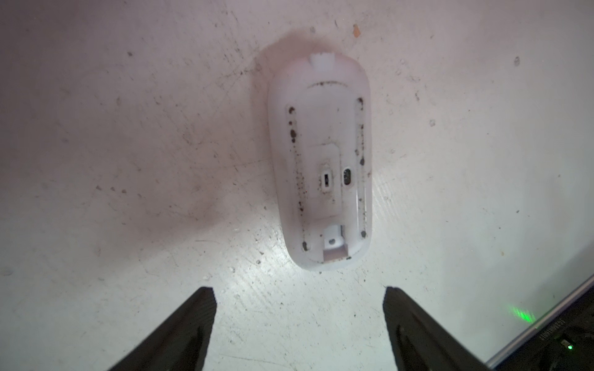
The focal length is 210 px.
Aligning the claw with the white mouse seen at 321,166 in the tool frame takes 1.2 centimetres right and 4.7 centimetres up.
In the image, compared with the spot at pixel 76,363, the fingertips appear higher.
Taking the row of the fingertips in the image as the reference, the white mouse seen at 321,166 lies above it.
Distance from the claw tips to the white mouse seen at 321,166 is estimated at 6.0 centimetres.
